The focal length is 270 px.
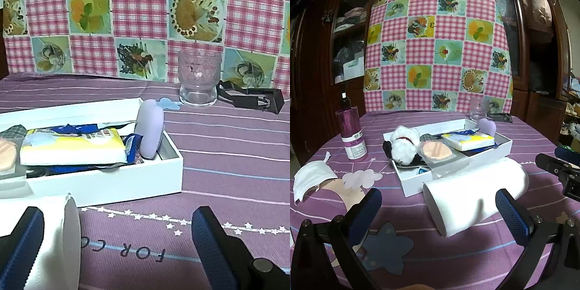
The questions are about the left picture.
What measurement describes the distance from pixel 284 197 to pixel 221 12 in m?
0.40

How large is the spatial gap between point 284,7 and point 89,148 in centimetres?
49.0

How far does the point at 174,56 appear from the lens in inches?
23.08

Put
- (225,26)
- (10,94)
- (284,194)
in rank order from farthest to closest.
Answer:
(10,94) > (225,26) > (284,194)

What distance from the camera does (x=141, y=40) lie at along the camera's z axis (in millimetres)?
578

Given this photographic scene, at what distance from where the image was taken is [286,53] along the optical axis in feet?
1.66

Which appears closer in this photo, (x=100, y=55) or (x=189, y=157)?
(x=189, y=157)

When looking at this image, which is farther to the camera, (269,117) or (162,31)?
(162,31)

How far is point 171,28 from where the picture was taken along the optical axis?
540mm

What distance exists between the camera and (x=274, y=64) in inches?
20.70

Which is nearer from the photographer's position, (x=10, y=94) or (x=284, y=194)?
(x=284, y=194)

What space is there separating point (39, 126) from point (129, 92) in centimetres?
22.7

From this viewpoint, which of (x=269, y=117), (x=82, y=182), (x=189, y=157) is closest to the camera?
(x=82, y=182)

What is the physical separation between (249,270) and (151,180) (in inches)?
7.09

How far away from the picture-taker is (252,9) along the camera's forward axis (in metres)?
0.46

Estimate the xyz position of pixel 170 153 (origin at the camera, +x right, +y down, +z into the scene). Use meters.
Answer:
(0.027, 0.009, 0.277)

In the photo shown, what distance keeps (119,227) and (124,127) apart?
0.668 ft

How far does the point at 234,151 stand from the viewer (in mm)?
341

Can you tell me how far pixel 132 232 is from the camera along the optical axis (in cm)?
22.2

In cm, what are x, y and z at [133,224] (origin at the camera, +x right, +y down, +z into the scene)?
(-0.9, 7.0, 23.1)

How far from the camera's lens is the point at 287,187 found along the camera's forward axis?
269 mm

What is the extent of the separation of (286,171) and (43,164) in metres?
0.27

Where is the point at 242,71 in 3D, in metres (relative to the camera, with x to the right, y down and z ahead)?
(0.221, -0.161, 0.560)
